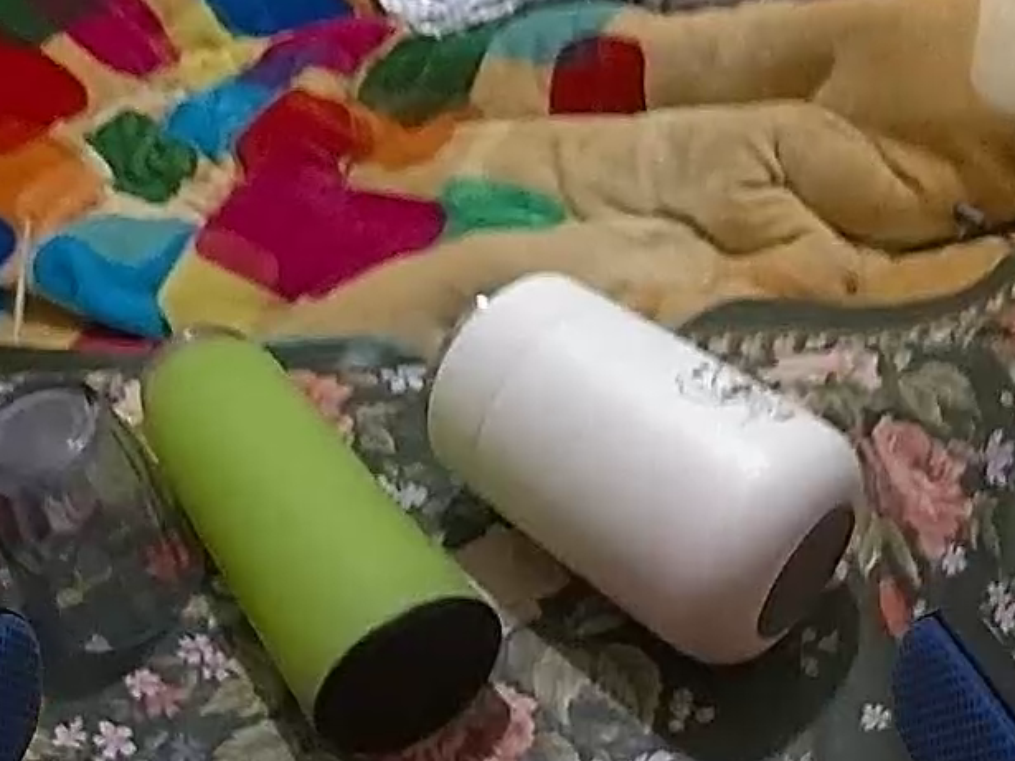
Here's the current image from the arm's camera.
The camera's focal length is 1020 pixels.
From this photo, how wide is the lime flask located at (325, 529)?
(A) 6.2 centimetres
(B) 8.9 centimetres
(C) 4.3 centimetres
A
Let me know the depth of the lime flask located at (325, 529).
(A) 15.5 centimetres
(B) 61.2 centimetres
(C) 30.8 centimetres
C
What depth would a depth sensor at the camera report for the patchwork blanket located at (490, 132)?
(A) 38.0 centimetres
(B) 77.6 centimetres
B
